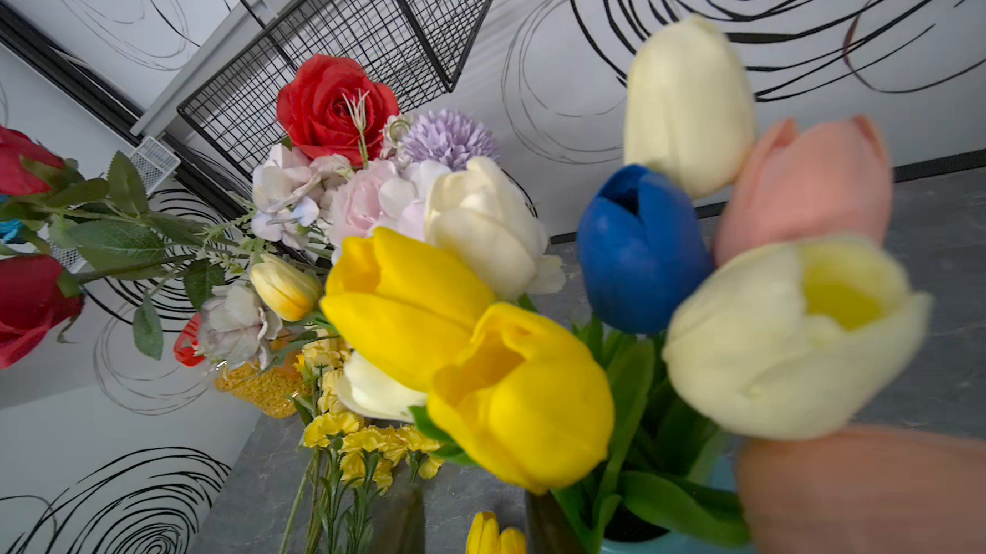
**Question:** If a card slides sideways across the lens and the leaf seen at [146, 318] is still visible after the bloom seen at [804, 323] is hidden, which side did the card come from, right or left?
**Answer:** right

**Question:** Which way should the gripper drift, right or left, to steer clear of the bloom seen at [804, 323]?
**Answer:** left

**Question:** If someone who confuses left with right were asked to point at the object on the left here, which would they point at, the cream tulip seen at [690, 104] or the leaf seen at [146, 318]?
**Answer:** the cream tulip

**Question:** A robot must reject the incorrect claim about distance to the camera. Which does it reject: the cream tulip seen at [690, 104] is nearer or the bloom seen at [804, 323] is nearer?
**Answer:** the cream tulip is nearer

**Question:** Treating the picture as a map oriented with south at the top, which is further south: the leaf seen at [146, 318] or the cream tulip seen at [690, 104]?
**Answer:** the cream tulip

